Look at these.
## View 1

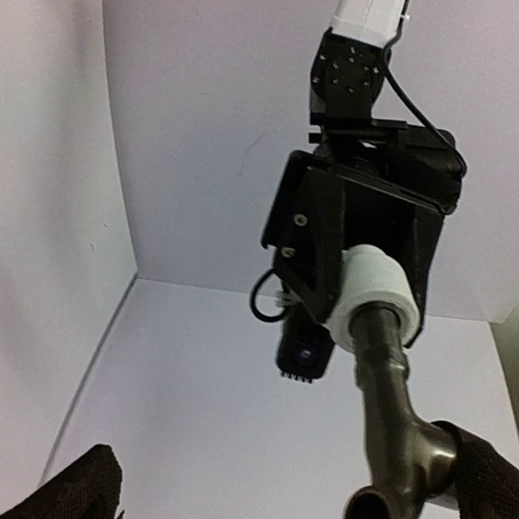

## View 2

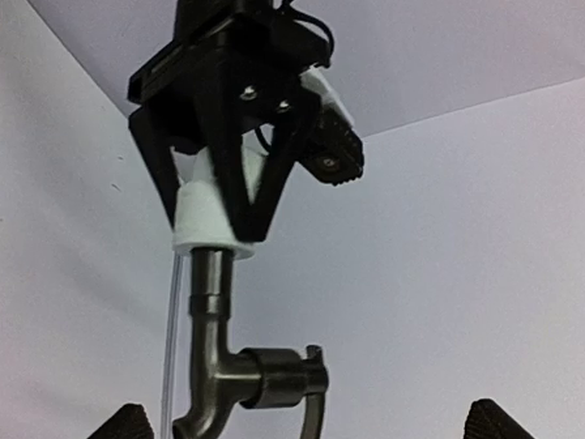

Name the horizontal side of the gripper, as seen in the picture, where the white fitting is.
left
